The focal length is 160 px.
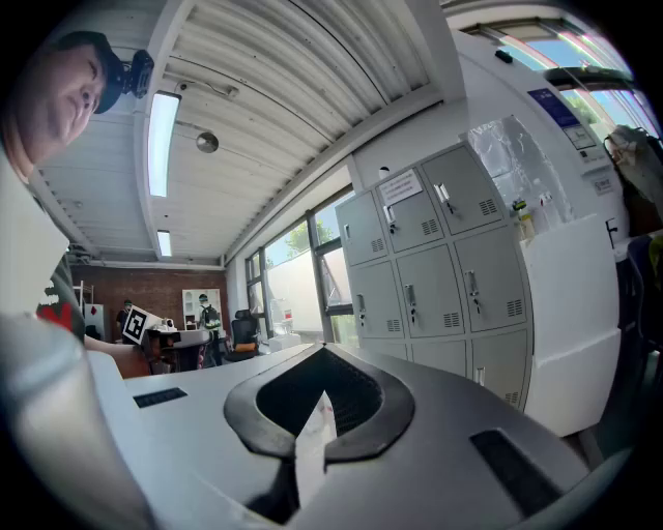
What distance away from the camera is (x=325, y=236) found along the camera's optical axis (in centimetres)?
218.9

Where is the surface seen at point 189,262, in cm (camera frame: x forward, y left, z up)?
(344.7, 383.9, 9.6)

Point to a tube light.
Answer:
[160, 128]

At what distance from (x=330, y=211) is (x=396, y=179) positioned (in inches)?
56.58

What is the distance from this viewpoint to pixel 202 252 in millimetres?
3491

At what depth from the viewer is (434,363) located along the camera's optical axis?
606mm

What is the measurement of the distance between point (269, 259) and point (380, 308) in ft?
9.40

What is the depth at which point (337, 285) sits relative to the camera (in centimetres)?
199.0

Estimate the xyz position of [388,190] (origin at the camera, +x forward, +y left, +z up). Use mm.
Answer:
(816, -341, 430)

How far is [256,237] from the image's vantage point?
293.7 cm

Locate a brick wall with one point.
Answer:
(136, 286)

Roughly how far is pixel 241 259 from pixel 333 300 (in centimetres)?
308.0

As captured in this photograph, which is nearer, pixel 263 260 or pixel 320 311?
pixel 320 311

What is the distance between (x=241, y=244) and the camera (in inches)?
129.31

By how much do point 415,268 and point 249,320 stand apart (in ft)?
9.77

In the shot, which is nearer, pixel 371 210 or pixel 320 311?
pixel 371 210

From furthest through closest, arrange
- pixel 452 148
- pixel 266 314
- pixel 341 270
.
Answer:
pixel 266 314, pixel 341 270, pixel 452 148

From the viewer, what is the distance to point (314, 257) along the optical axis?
7.027 ft

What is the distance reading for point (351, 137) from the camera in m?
1.38
